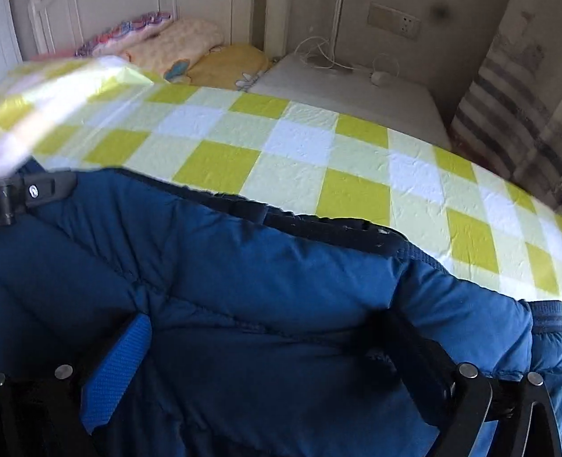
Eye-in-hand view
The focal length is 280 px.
Q1. What's the camera depth reading for the point at (301,296), in centimeters? Round it. Return JSON.
A1. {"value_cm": 11}

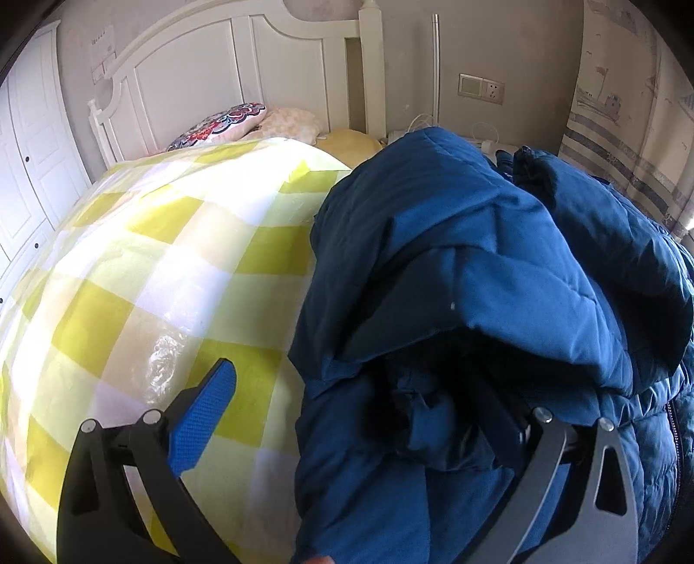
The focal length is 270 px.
Q2. What's the camera depth reading for the point at (176,125), in centimeters? Round it. Return JSON.
A2. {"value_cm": 85}

